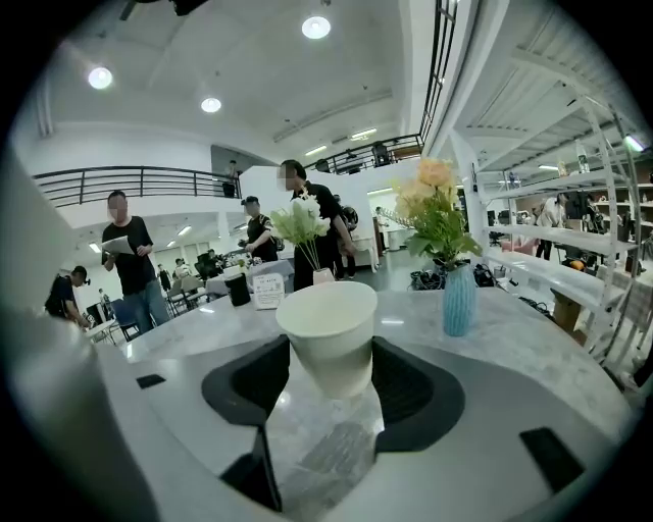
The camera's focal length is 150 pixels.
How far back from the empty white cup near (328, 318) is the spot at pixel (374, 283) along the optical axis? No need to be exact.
8 feet

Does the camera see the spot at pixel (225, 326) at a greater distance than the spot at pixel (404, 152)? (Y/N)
N

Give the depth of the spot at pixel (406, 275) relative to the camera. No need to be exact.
9 feet

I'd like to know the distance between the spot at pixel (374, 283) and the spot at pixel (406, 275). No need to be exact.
2 feet

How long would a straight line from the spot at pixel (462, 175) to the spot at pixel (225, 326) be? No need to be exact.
10 feet

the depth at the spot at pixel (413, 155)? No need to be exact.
13 feet

